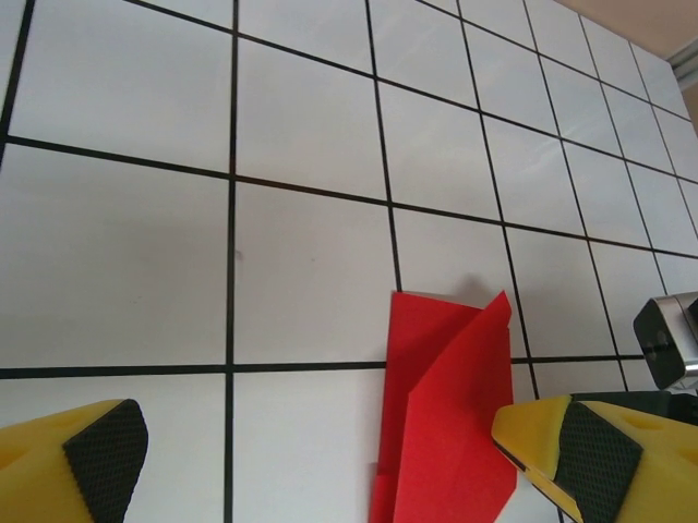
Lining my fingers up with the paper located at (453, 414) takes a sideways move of 5.5 cm right.
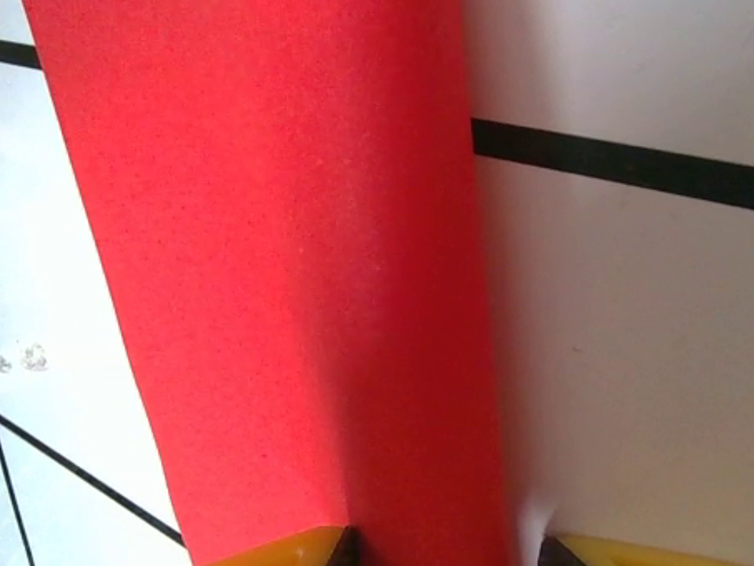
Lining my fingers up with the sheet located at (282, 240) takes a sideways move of 2.3 cm left.
